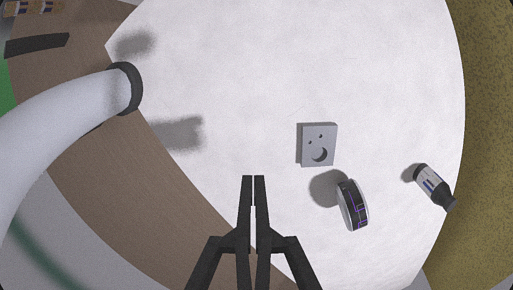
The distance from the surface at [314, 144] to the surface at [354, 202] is 102 millimeters.
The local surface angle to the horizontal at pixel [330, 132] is 0 degrees.
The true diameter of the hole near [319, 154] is 25 millimeters.
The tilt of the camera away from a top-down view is 26 degrees.
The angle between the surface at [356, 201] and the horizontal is 54 degrees.
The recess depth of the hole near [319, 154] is 9 millimeters.
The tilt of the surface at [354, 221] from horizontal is 14 degrees.
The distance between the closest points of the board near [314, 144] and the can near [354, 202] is 32 millimeters.
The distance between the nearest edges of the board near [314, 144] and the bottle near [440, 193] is 208 millimeters.
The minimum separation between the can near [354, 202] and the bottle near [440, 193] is 145 millimeters.
